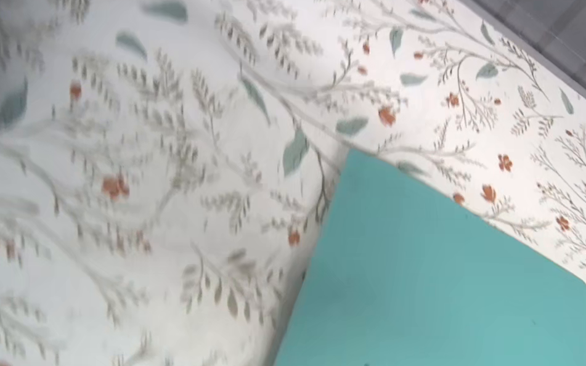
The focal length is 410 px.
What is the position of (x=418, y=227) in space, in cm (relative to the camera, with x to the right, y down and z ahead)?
(9.3, 3.0, 29.2)

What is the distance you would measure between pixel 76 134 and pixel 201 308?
123 mm

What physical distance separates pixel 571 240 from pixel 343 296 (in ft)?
0.75

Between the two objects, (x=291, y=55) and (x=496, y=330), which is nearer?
(x=496, y=330)

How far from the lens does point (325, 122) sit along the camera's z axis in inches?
12.84

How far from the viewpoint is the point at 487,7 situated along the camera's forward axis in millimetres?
471

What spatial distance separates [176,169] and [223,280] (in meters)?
0.07

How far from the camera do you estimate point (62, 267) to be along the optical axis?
24.4 cm

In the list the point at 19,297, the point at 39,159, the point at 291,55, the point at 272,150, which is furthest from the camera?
the point at 291,55

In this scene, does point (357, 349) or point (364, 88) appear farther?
point (364, 88)

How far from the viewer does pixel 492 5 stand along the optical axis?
467 mm

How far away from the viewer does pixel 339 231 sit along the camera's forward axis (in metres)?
0.27

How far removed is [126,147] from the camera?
0.927ft

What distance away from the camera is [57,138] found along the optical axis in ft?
0.91

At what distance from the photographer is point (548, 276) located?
1.005ft

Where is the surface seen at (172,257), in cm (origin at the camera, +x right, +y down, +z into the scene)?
(-6.9, 4.3, 25.7)

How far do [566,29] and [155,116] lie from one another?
42.8 centimetres

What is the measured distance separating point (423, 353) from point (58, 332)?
21.1cm

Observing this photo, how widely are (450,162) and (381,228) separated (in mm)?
101

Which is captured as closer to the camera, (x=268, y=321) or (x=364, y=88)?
(x=268, y=321)

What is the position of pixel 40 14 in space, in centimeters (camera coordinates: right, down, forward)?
(-15.2, -9.4, 31.1)

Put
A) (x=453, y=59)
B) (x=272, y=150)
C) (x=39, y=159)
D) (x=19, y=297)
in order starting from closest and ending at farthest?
1. (x=19, y=297)
2. (x=39, y=159)
3. (x=272, y=150)
4. (x=453, y=59)

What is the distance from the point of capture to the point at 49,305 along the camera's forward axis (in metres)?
0.23
